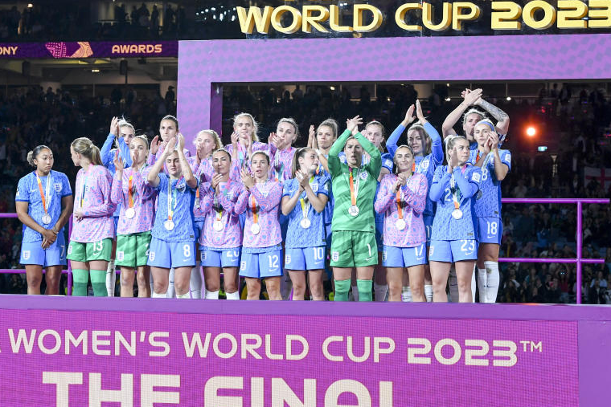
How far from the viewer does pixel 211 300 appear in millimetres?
11033

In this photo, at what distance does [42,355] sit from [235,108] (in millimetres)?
33832

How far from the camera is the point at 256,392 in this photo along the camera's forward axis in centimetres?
1084

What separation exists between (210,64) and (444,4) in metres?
2.23

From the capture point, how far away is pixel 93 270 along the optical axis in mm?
17040

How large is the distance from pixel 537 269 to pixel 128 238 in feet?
47.8

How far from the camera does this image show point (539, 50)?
56.4 feet

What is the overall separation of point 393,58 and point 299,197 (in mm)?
2412

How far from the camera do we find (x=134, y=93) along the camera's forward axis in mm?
49324

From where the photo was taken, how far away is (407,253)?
1574 centimetres

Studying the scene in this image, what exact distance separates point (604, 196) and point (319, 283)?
1995cm

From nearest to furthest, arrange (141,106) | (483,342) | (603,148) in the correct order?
(483,342), (603,148), (141,106)

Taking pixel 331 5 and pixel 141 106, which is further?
pixel 141 106

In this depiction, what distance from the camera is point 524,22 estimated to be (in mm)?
17376

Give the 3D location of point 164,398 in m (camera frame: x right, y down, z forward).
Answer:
(-0.77, 1.07, 10.97)

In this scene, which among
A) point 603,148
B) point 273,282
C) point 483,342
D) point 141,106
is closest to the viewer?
point 483,342

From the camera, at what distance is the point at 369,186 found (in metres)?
15.5

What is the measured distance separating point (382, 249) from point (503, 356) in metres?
6.04

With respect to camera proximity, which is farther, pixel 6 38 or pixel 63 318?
pixel 6 38

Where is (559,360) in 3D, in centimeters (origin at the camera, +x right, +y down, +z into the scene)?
(127, 79, 1002)

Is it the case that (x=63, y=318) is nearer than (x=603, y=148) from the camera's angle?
Yes

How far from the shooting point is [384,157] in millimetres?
17127

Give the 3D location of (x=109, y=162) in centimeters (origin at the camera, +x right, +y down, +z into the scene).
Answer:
(-181, -38, 1852)
